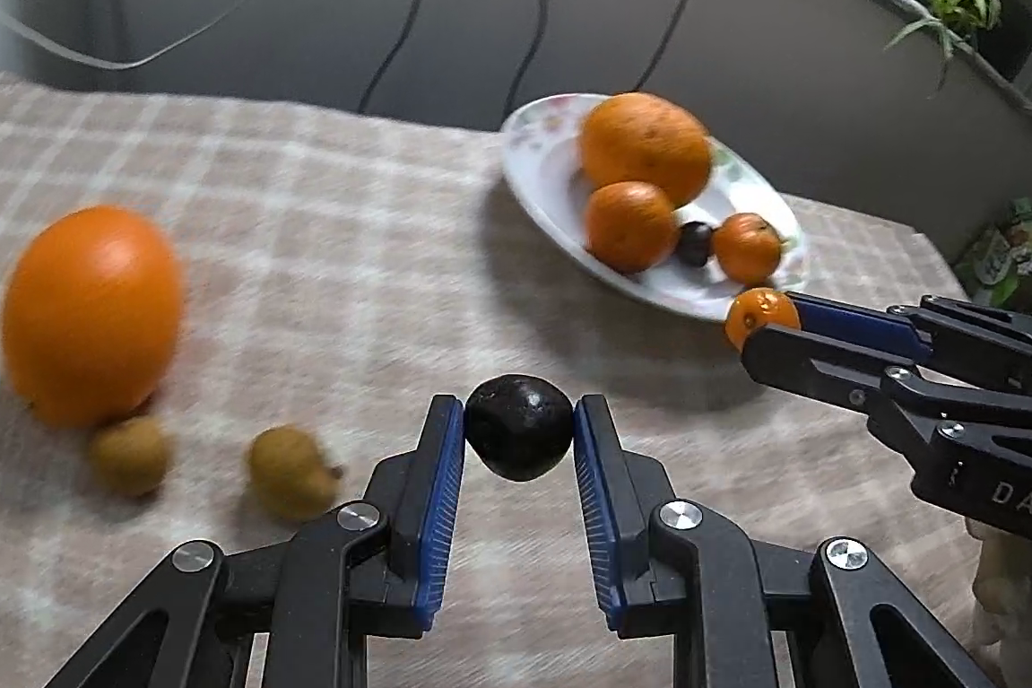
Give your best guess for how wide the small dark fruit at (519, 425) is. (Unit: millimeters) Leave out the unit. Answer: 24
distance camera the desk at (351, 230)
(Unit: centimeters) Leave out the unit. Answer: 23.9
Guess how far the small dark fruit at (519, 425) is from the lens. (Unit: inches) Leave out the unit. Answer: 4.4
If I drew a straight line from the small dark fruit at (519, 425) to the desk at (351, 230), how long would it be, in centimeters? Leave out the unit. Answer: 15.6
